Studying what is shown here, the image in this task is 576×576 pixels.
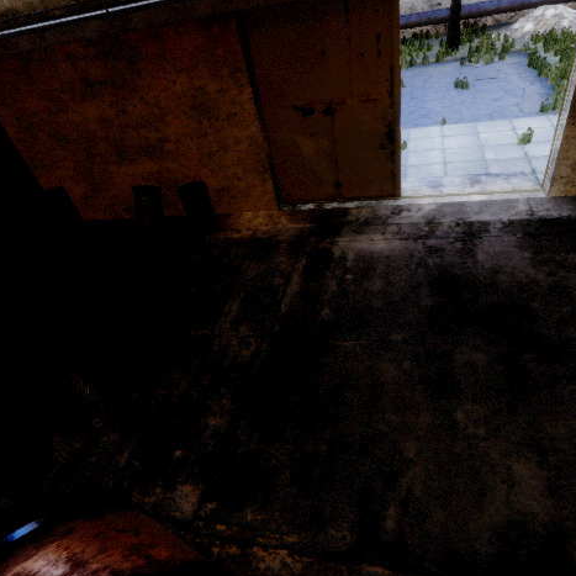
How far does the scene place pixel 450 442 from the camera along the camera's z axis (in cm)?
413

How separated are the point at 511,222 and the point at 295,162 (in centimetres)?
457

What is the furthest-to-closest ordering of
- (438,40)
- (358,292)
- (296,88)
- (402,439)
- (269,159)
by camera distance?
1. (438,40)
2. (269,159)
3. (296,88)
4. (358,292)
5. (402,439)

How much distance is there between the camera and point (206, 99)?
8.31 meters

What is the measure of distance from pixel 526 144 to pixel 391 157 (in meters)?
5.00

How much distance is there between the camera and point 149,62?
8.17m

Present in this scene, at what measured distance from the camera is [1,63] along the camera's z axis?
29.5ft

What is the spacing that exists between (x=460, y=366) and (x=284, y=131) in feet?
19.9

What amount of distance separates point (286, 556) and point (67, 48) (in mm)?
9661

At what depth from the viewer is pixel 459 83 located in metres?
15.6

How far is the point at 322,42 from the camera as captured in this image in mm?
7456

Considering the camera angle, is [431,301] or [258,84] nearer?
[431,301]

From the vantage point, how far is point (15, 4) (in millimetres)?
8183

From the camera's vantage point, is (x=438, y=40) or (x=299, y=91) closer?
(x=299, y=91)

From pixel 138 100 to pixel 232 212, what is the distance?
9.47ft

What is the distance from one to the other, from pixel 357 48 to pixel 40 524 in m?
8.03

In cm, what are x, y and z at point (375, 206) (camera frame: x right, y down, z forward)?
(194, -173, 870)

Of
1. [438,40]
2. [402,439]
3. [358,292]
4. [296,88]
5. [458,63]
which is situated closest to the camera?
[402,439]

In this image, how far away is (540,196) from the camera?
774 centimetres

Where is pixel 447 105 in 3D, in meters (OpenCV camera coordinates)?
(5.72, -6.42, 14.42)

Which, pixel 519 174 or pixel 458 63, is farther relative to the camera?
pixel 458 63

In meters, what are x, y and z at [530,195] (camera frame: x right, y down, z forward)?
(4.90, -1.82, 7.85)

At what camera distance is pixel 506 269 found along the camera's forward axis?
623 cm
